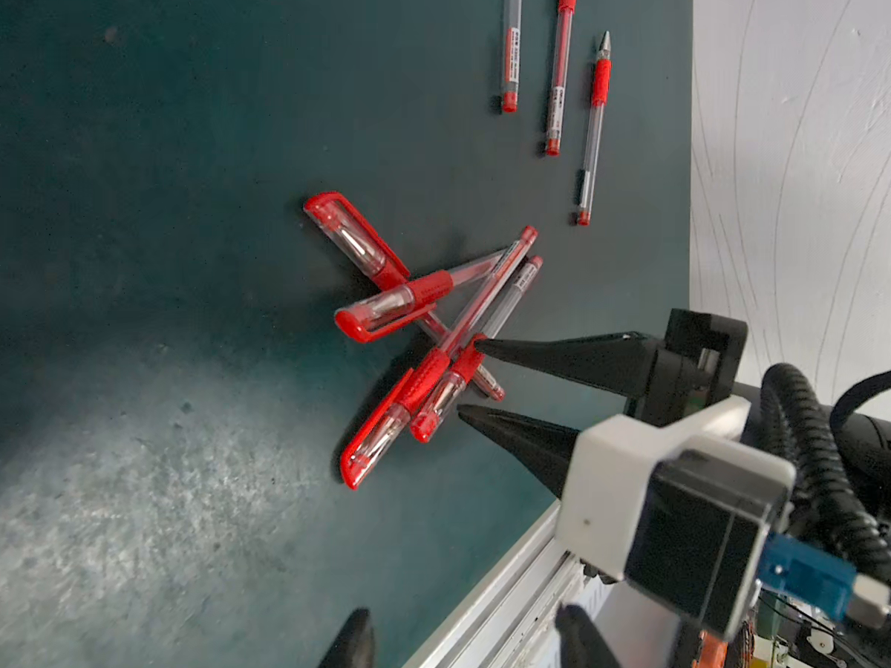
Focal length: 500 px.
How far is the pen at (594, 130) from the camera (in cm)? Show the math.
Real span ≈ 13.7 cm
Endpoints: (583, 226), (607, 32)
Span in pixels = √((607 - 583)² + (226 - 32)²) = 195 px
Depth = focal length · real span / span in pixels = 500 · 13.7 / 195 = 35.1 cm
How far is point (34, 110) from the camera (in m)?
0.12
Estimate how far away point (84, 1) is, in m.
0.12
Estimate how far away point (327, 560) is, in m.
0.20
